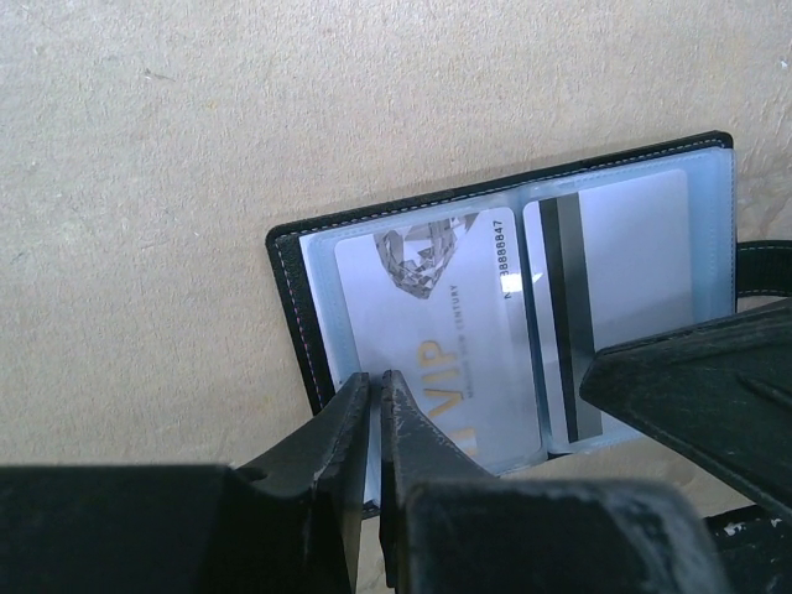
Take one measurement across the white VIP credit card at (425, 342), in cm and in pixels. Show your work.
True size: about 5.5 cm
Edge pixels: (356, 351), (528, 330)
Size in pixels = sqrt((528 - 356)^2 + (351 - 330)^2) = 173 px
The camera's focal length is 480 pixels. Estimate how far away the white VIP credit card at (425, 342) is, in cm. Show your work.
Depth = focal length * true size / size in pixels = 480 * 5.5 / 173 = 15.3 cm
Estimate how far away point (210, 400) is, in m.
0.152
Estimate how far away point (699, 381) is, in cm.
11.4
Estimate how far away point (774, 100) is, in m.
0.173
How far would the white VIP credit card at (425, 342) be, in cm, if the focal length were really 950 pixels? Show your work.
Depth = focal length * true size / size in pixels = 950 * 5.5 / 173 = 30.2 cm
